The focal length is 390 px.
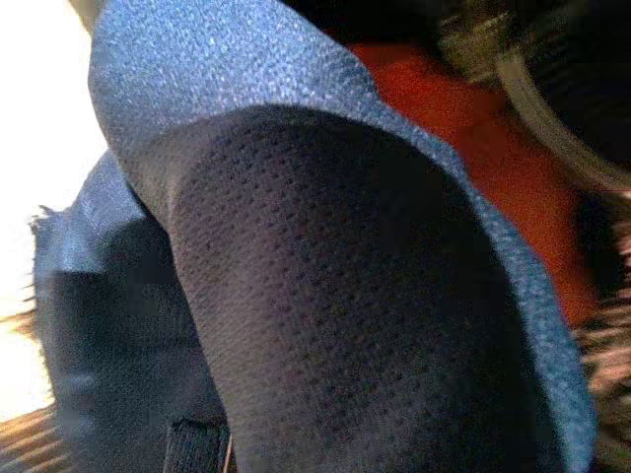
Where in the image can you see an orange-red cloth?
(439, 84)

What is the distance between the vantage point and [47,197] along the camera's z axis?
0.521ft

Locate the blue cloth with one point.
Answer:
(325, 295)
